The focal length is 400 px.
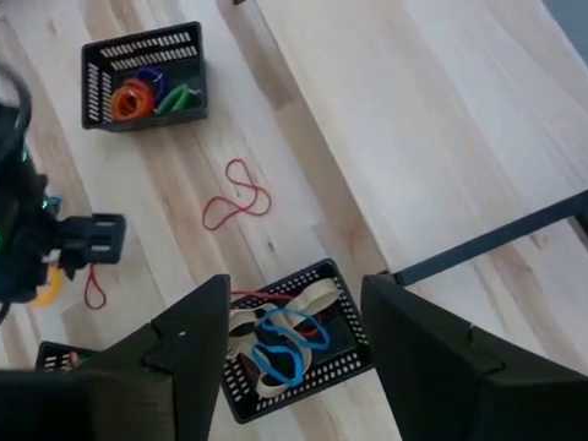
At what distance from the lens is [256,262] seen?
46.4cm

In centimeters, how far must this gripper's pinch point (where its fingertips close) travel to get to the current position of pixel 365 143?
23.4

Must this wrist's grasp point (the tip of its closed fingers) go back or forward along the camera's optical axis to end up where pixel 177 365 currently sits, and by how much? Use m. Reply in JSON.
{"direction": "back", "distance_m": 0.049}

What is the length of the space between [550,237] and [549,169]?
16.7cm

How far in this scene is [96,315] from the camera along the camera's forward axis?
47.0 centimetres

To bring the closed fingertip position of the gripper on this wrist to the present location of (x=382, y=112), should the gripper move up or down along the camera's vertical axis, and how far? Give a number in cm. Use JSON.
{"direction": "up", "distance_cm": 10.6}

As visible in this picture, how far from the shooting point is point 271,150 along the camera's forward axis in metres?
0.484

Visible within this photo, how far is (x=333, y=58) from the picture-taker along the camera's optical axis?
337 millimetres

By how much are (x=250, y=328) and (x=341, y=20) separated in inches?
12.22

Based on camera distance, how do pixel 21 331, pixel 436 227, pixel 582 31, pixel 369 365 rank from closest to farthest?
pixel 436 227 < pixel 369 365 < pixel 21 331 < pixel 582 31

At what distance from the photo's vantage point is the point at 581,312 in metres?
0.426

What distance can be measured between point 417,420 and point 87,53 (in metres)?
0.540

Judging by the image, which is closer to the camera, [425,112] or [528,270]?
[425,112]

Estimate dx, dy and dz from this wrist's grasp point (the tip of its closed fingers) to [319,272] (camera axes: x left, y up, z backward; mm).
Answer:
(-24, -34, -301)

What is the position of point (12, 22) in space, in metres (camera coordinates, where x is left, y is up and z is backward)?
(0.415, 0.293, -0.549)

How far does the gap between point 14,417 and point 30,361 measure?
21.90 inches

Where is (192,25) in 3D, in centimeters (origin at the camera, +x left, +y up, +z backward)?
(11.9, 22.9, -45.6)

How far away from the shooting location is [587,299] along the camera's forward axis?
0.428 meters

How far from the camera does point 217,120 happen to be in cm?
49.6

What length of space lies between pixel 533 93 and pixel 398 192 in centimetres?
12.5

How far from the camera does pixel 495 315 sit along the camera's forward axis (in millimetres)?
433

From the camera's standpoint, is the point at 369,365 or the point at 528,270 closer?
the point at 369,365

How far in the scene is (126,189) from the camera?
1.616 feet

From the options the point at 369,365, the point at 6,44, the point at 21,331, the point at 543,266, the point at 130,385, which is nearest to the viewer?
the point at 130,385

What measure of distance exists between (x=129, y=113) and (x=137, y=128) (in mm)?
25

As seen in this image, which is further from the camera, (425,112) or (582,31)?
(582,31)

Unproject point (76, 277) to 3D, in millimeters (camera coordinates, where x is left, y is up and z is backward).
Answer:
(276, -72, -480)
